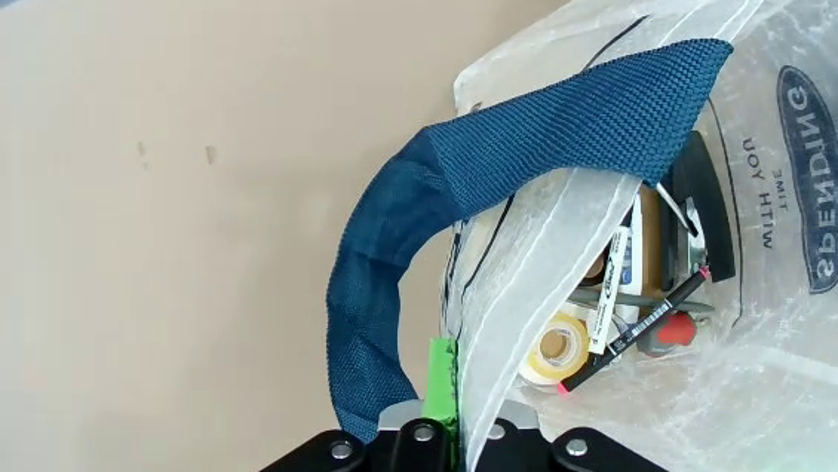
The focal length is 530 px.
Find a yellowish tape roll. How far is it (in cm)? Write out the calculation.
Pixel: (558, 355)
Opposite edges: (539, 384), (581, 321)
Apparent size = √((581 − 539)² + (384 − 321)²) = 76 px
Physical size ≈ 3.4 cm
Distance from the camera = focal length × physical size ÷ apparent size = 530 × 3.4 ÷ 76 = 23.7 cm
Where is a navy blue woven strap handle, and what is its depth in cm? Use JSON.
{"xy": [625, 115], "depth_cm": 10.2}
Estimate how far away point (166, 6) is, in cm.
35.1
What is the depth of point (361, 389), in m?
0.161
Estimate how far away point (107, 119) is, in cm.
34.3
